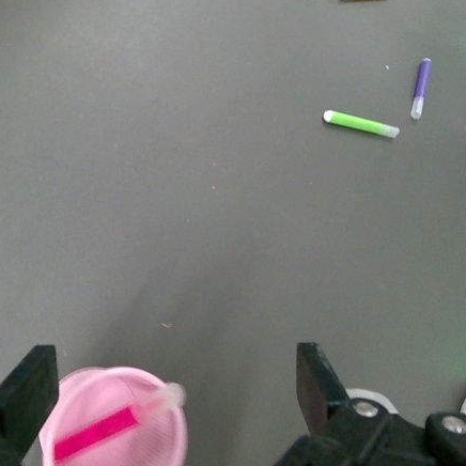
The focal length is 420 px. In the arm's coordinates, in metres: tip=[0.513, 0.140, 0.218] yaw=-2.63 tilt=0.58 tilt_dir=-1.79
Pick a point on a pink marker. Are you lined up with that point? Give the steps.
Pink marker: pixel (169, 397)
Where the gripper would land: (92, 365)
Error right in the picture ≈ 0.040 m
Error up in the picture ≈ -0.021 m
Picture right, in the arm's axes = (cos(yaw), sin(yaw)) = (cos(-2.63), sin(-2.63)) = (-0.872, -0.490)
Picture up, in the arm's axes = (-sin(yaw), cos(yaw)) = (0.490, -0.872)
Move = error right · picture right + error up · picture up = 0.040 · (-0.872, -0.490) + (-0.021) · (0.490, -0.872) = (-0.045, -0.001) m
New position = tip + move = (0.513, 0.140) + (-0.045, -0.001) = (0.468, 0.139) m
Length of the move = √((-0.045)² + (-0.001)²) = 0.045 m
Lined up (within 0.02 m)? 0.045 ≥ 0.02, so no
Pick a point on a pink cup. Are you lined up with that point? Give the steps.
Pink cup: pixel (92, 391)
Where the gripper would land: (92, 365)
Error right in the picture ≈ -0.004 m
Error up in the picture ≈ -0.020 m
Picture right, in the arm's axes = (cos(yaw), sin(yaw)) = (cos(-2.63), sin(-2.63)) = (-0.872, -0.490)
Picture up, in the arm's axes = (-sin(yaw), cos(yaw)) = (0.490, -0.872)
Move = error right · picture right + error up · picture up = -0.004 · (-0.872, -0.490) + (-0.020) · (0.490, -0.872) = (-0.006, 0.019) m
New position = tip + move = (0.513, 0.140) + (-0.006, 0.019) = (0.507, 0.159) m
Length of the move = √((-0.006)² + 0.019²) = 0.01992 m
Lined up (within 0.02 m)? 0.01992 < 0.02, so yes
